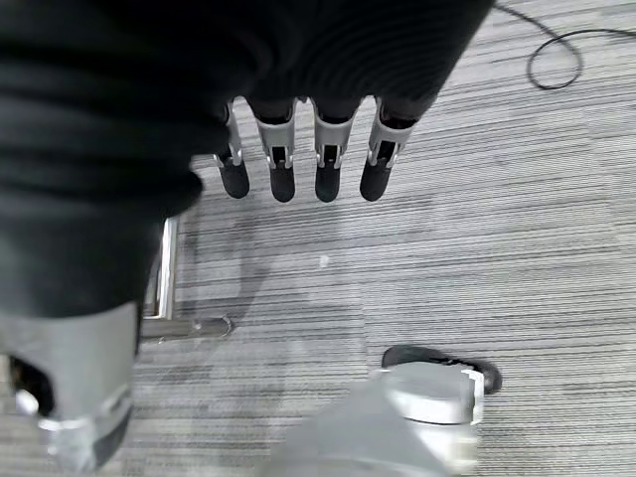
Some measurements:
How much more distant than the surface at (66, 400) is the surface at (210, 362)?

~554 mm

From the camera, how far is the surface at (258, 66)?

~65 mm

Depth to the surface at (352, 334), please.

~582 mm

Find the depth of the surface at (183, 388).

~622 mm

How far from the camera would you say the surface at (466, 183) is?

~603 mm

